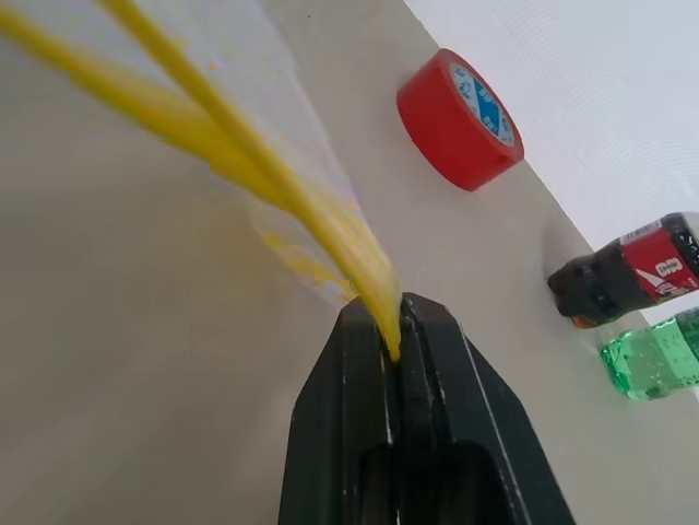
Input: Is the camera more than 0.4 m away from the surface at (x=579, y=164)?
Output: yes
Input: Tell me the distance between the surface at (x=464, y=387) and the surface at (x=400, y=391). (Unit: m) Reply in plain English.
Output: I'd say 0.009 m.
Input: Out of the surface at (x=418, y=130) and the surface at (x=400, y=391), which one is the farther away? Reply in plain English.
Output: The surface at (x=418, y=130), it's more distant.
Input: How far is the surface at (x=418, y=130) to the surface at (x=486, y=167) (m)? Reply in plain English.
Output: It comes to 0.060 m.
